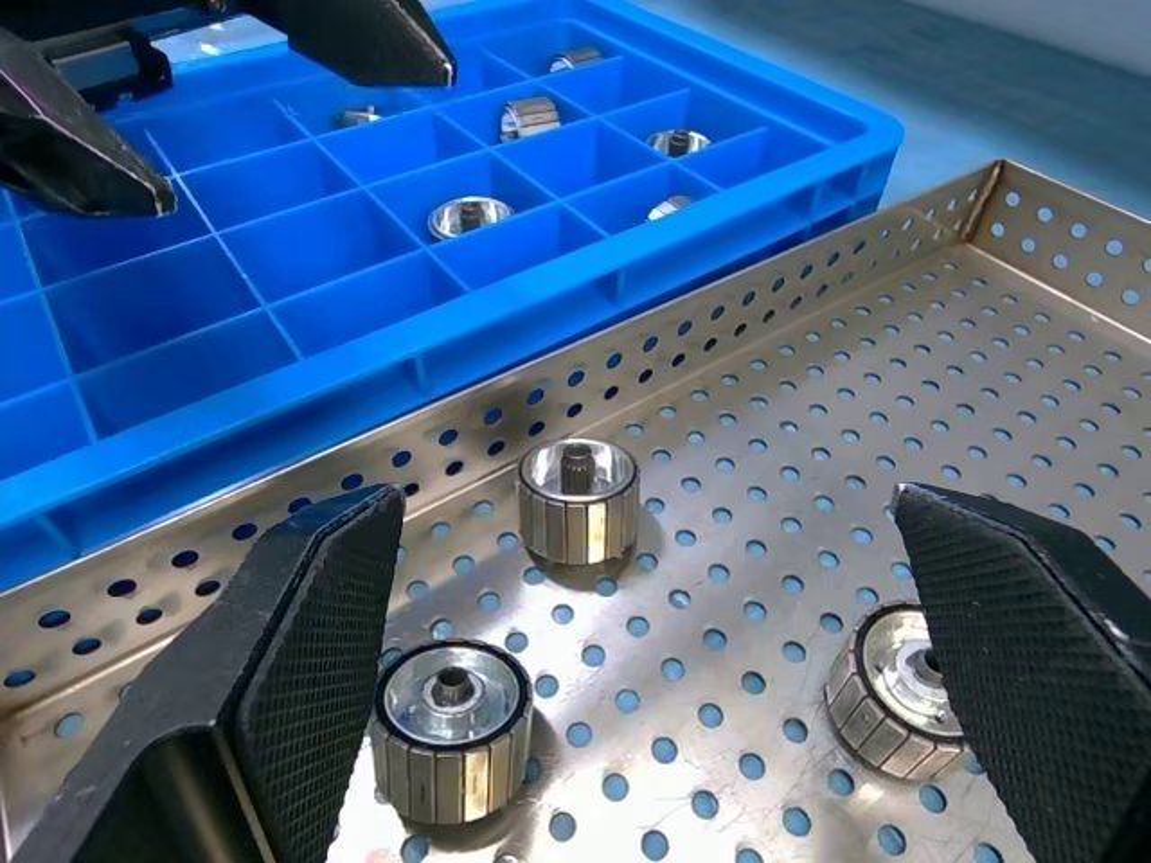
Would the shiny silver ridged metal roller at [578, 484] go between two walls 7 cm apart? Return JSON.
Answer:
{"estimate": true}
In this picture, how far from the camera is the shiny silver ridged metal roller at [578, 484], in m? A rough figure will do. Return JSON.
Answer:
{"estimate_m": 0.20}
